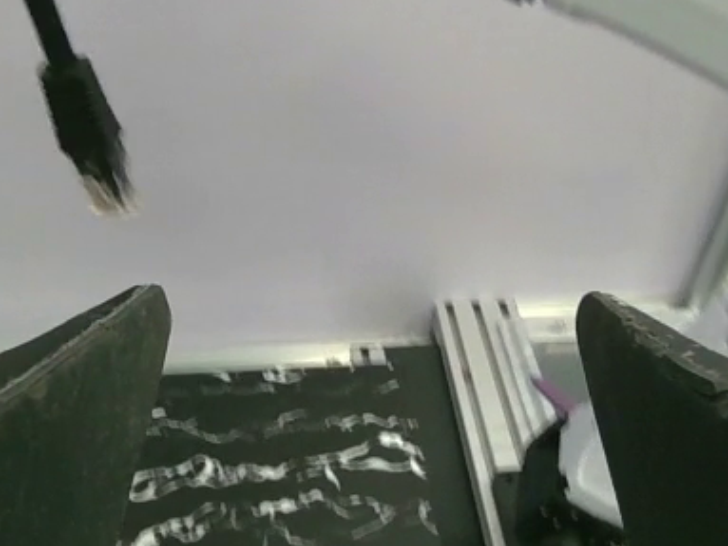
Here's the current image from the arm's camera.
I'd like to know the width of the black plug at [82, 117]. 1.4 cm.
